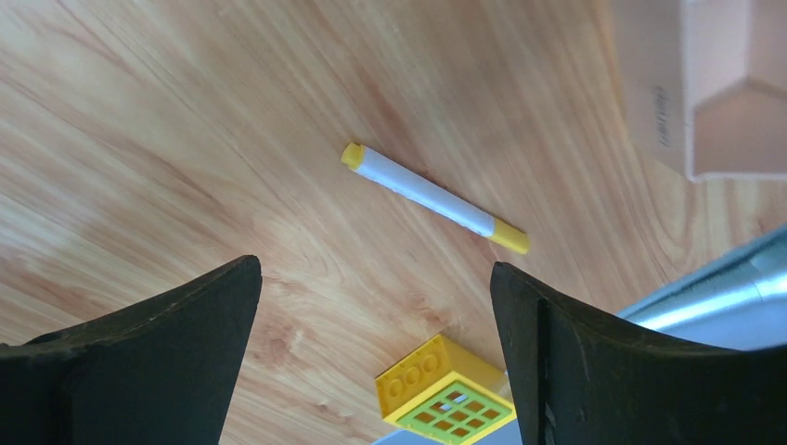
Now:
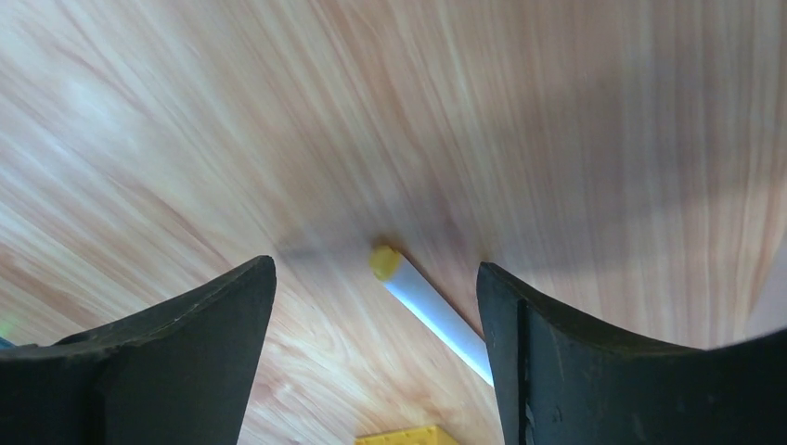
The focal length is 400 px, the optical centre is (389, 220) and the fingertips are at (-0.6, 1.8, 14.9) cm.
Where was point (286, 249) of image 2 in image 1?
[260, 167]
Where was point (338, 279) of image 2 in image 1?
[312, 189]
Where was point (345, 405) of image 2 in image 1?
[355, 338]
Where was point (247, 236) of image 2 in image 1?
[227, 166]
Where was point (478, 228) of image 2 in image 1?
[407, 104]
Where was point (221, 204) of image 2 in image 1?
[200, 140]
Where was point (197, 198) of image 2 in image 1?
[179, 140]
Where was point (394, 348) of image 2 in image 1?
[377, 249]
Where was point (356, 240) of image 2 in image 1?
[316, 141]
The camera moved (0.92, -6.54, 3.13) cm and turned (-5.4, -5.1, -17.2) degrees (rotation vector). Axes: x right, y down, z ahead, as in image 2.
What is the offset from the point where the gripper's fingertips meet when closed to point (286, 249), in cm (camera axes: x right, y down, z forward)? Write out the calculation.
In image 1: (260, 167)
Lens distortion: small
Corrected for the turn = (260, 167) rotated by (5.4, 5.1, 17.2) degrees = (322, 99)
Shift in y = 99 - 249 = -150 px
Pixels from centre = 99 - 220 = -121 px
Depth = (focal length * move down - pixels from centre * move ahead) / shift = (400 * (-6.54) - (-121) * 3.13) / (-150) = (-2616 - (-378.73)) / (-150) = -2237.27 / (-150) = 14.9 cm
Right of the camera = (x - centre x) * depth / focal length = (286 - 389) * 14.9 / 400 = -3.8 cm
Down from the camera = (y - centre y) * depth / focal length = (249 - 220) * 14.9 / 400 = 1.1 cm
Offset = (right, down, depth) - fingertips = (-3.8, 1.1, 14.9) - (-0.6, 1.8, 14.9) = (-3.2, -0.7, 0.0) cm
Between the fingers? maybe
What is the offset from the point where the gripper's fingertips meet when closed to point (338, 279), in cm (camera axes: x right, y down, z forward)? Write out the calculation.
In image 1: (312, 189)
Lens distortion: small
Corrected for the turn = (312, 189) rotated by (5.4, 5.1, 17.2) degrees = (365, 136)
Shift in y = 136 - 279 = -143 px
Pixels from centre = 136 - 220 = -84 px
Depth = (focal length * move down - pixels from centre * move ahead) / shift = (400 * (-6.54) - (-84) * 3.13) / (-143) = (-2616 - (-262.92)) / (-143) = -2353.08 / (-143) = 16.5 cm
Right of the camera = (x - centre x) * depth / focal length = (338 - 389) * 16.5 / 400 = -2.1 cm
Down from the camera = (y - centre y) * depth / focal length = (279 - 220) * 16.5 / 400 = 2.4 cm
Offset = (right, down, depth) - fingertips = (-2.1, 2.4, 16.5) - (-0.6, 1.8, 14.9) = (-1.5, 0.6, 1.6) cm
Between the fingers? maybe
